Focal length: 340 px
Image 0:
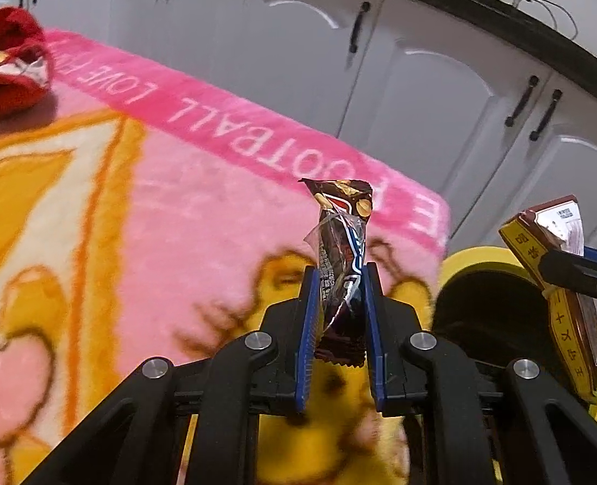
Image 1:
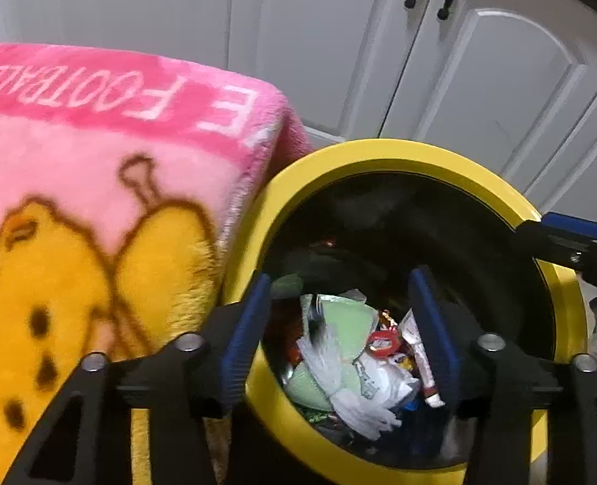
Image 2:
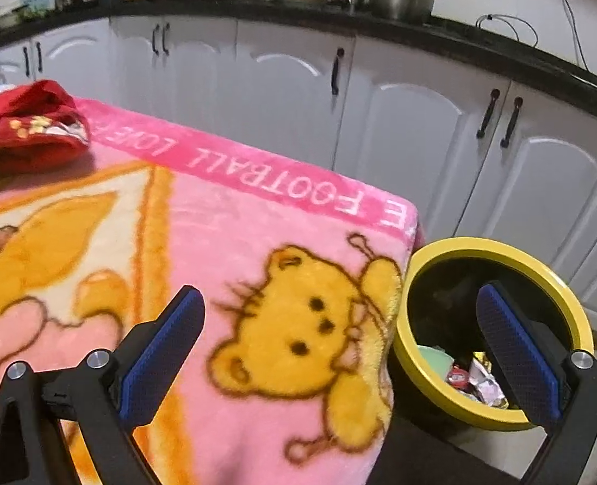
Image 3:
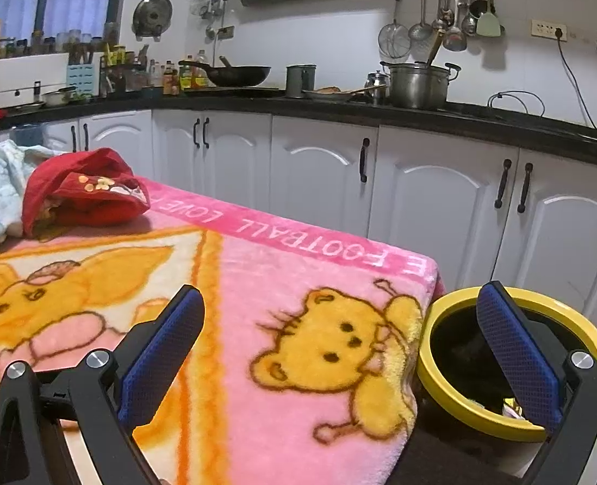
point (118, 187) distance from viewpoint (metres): 0.44
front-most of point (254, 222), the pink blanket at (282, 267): pink blanket at (282, 267)
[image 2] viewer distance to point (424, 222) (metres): 0.89
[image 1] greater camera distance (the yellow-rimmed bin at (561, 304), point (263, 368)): yellow-rimmed bin at (561, 304)
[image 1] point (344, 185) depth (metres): 0.27
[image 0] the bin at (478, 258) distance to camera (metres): 0.33
